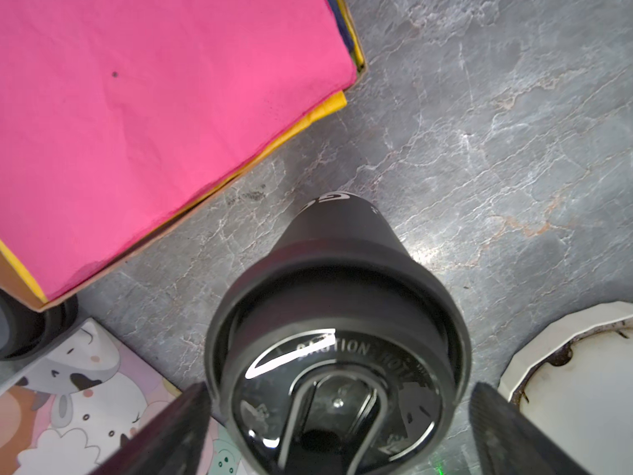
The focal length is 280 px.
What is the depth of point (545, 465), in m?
0.07
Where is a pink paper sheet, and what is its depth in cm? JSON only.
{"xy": [103, 103], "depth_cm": 11.9}
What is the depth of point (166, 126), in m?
0.12
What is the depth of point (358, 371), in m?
0.07
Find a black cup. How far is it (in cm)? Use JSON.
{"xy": [338, 356], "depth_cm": 7.4}
